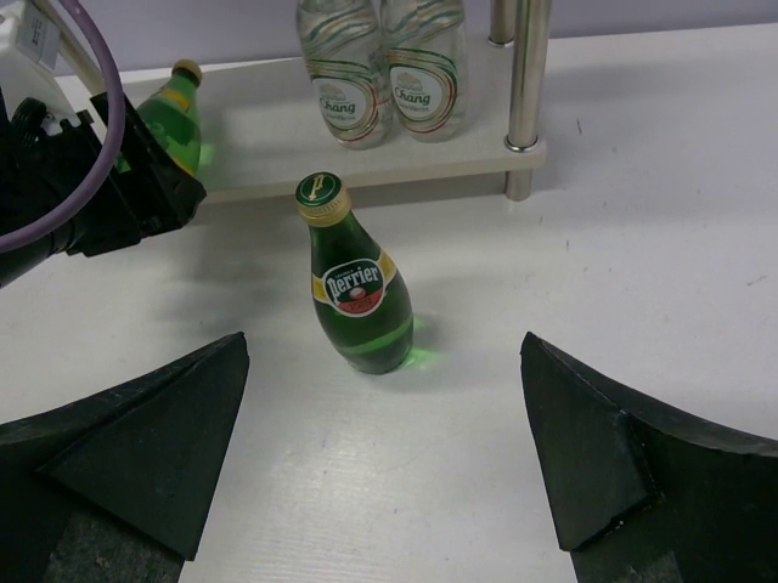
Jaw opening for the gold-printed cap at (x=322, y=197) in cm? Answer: Roughly 2.7 centimeters.
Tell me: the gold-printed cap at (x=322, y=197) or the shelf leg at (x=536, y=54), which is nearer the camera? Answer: The gold-printed cap.
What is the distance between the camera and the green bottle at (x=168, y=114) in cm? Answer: Roughly 40.8 centimeters.
